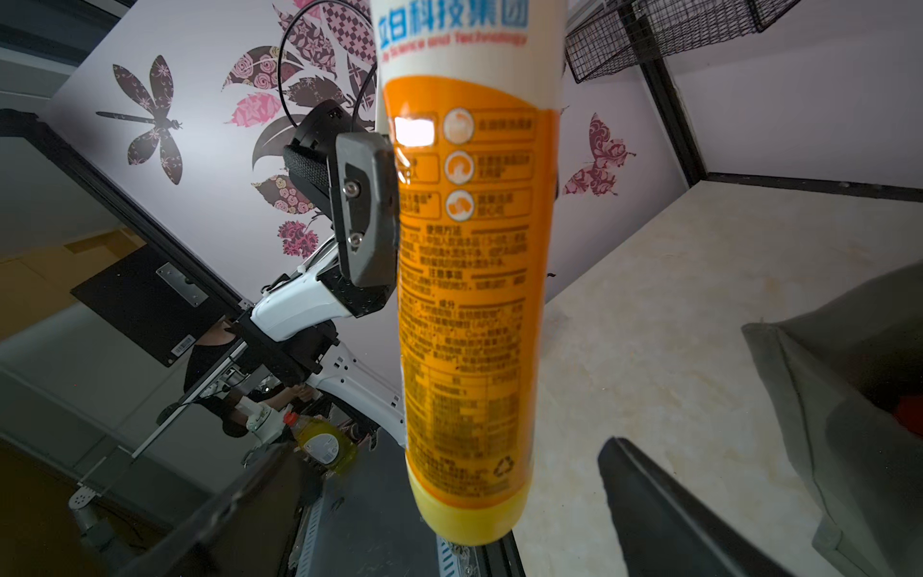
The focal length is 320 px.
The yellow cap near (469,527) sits 10.5 centimetres from the camera.
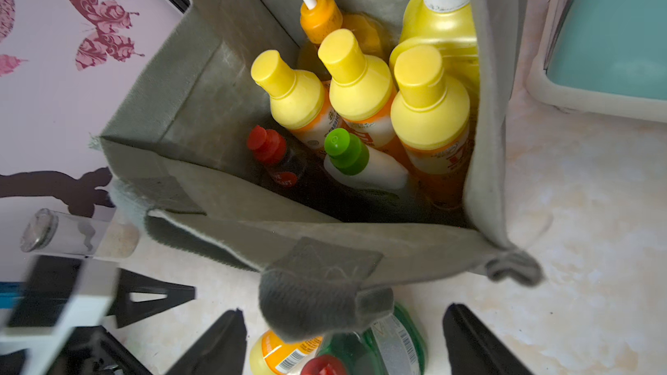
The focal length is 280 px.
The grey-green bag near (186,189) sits 16.5 centimetres from the camera.
